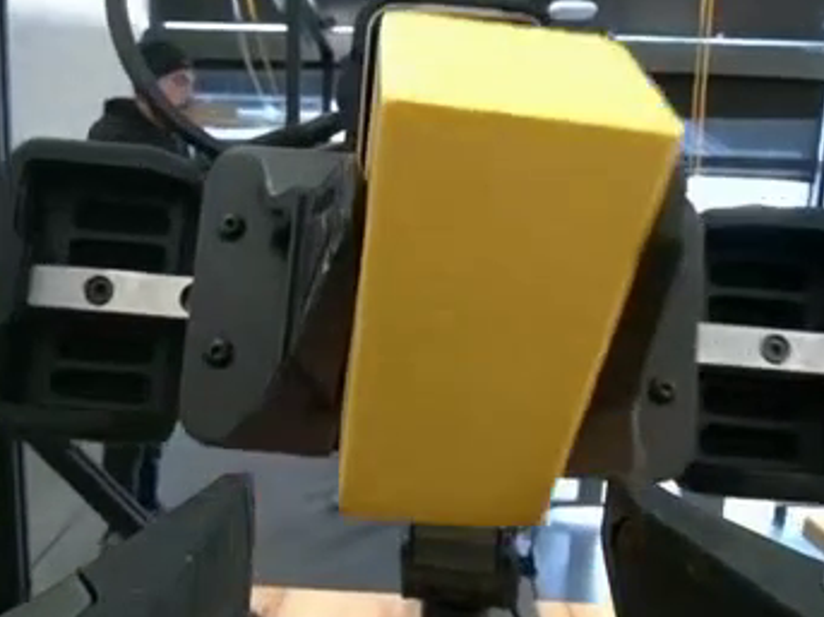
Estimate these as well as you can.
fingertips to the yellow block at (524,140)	Right by 0.00 m, up by 0.05 m and back by 0.02 m.
